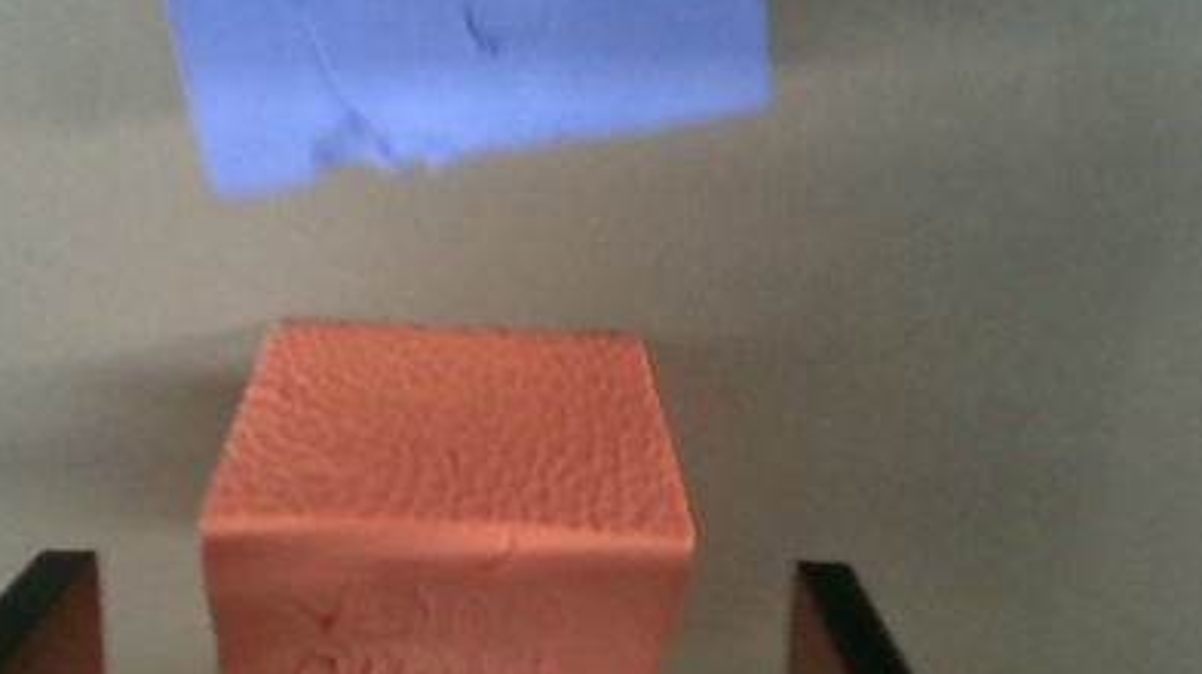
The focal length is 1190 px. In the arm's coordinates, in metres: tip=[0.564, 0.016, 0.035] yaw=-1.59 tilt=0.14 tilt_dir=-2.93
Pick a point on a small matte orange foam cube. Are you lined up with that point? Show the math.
Small matte orange foam cube: pixel (446, 528)
Spot straight below the gripper: (447, 630)
Error right in the picture: about 0.002 m
Error up in the picture: about 0.026 m
Picture right, in the arm's axes = (cos(yaw), sin(yaw)) = (cos(-1.59), sin(-1.59)) = (-0.019, -1.000)
Picture up, in the arm's axes = (-sin(yaw), cos(yaw)) = (1.000, -0.019)
Move = error right * picture right + error up * picture up = 0.002 * (-0.019, -1.000) + 0.026 * (1.000, -0.019) = (0.026, -0.002) m
Target = tip + move = (0.564, 0.016) + (0.026, -0.002) = (0.590, 0.014) m
Distance to move = sqrt(0.026^2 + (-0.002)^2) = 0.026 m
Lined up (within 0.02 m)? 0.026 >= 0.02, so no
